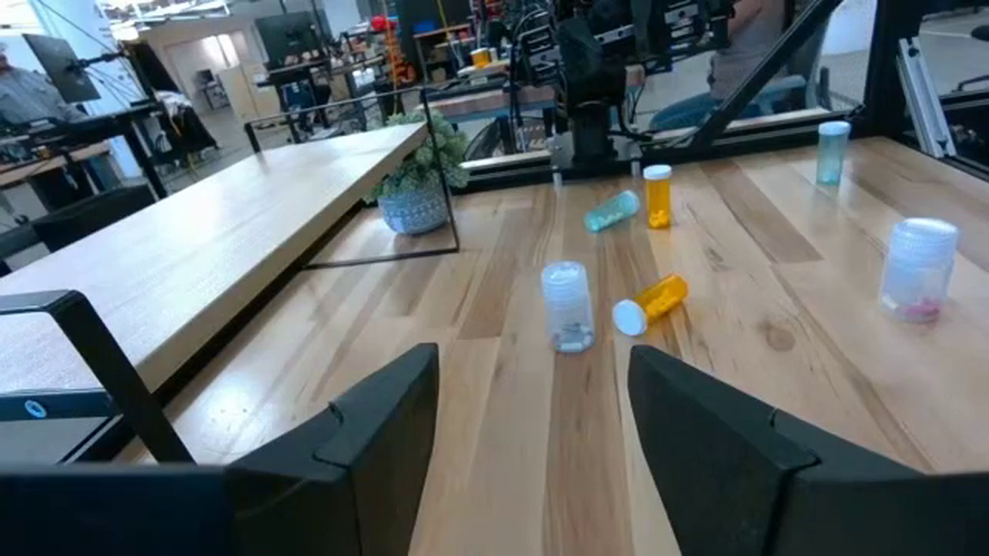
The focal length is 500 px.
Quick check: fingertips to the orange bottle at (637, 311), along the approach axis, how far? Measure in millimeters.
240
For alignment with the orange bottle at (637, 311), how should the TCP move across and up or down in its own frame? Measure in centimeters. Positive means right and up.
(+9.1, -8.9)
